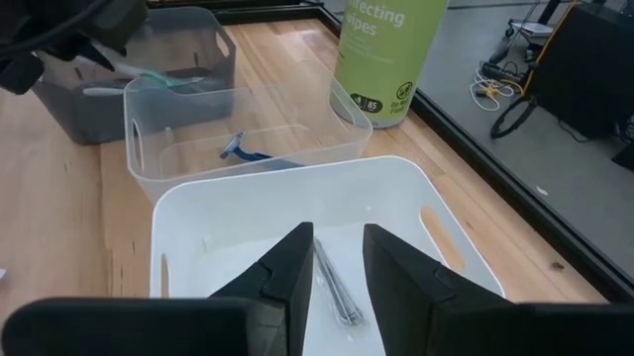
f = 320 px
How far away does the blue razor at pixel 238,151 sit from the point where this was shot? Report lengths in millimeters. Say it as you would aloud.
Three hundred thirty-nine millimetres
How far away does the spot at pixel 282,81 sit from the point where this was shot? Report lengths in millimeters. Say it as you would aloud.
Four hundred sixty-five millimetres
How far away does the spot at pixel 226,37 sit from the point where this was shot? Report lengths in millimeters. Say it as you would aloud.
Three hundred seventy millimetres
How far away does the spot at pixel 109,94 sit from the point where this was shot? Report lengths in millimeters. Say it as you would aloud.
Three hundred twelve millimetres
